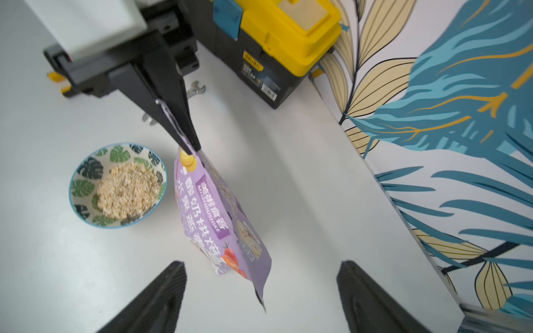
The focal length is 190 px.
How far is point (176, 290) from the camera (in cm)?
8.8
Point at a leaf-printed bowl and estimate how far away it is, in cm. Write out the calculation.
Location: (95, 167)
Edge pixels: (110, 144), (125, 226)
Span in pixels = sqrt((125 - 110)**2 + (226 - 144)**2) = 83 px
True span ~ 12.0 cm
Depth = focal length * true span / span in pixels = 190 * 12.0 / 83 = 27.5 cm
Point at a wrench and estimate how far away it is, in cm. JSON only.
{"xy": [197, 89], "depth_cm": 42.6}
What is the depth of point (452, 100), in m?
0.343
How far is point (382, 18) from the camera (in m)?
0.375
